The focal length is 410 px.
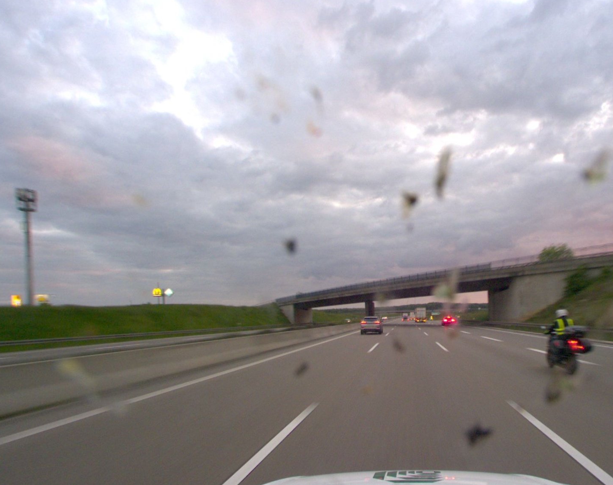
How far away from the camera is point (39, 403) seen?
8.18m

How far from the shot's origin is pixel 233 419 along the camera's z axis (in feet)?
20.2

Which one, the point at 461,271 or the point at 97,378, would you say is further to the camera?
the point at 461,271

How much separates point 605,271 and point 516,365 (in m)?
32.7

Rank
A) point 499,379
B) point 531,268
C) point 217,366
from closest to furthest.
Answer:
point 499,379 < point 217,366 < point 531,268

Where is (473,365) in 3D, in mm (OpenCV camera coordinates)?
(4907, 3509, 11119)

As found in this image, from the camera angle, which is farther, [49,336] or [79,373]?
[49,336]

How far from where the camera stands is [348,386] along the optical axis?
8.51 m

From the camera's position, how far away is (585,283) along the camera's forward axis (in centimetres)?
3647

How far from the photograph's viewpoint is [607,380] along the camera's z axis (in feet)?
24.7

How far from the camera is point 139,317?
55780mm

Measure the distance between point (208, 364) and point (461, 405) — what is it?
9685 millimetres

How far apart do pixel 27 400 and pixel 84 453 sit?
3.70 metres

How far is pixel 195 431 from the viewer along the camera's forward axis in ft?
18.6

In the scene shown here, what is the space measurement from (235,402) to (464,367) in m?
6.63

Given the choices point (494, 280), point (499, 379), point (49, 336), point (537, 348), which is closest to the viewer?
point (499, 379)

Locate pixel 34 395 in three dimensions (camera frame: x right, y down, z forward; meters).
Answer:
(-4.62, 2.71, 8.18)

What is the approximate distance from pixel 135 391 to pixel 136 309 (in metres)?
51.6

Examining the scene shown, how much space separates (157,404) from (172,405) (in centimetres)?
43

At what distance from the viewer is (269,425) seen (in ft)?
18.6

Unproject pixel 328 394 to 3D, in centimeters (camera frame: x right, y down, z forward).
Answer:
(43, 286, 770)

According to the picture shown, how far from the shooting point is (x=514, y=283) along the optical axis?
48934mm

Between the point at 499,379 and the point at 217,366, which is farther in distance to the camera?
the point at 217,366
